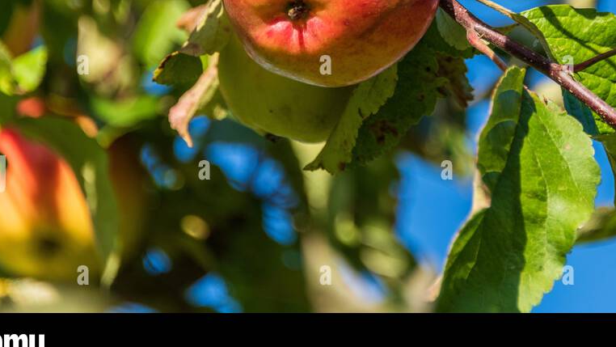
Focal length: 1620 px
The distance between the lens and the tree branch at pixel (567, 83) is 21 inches.
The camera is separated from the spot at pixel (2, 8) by 31 inches.
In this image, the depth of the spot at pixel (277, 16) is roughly 20 inches.
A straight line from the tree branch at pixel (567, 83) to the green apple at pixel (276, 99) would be 4 inches long.
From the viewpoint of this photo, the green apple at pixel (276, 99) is 23 inches away.
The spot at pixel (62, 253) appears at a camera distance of 32 inches.
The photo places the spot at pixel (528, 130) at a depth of 21 inches.
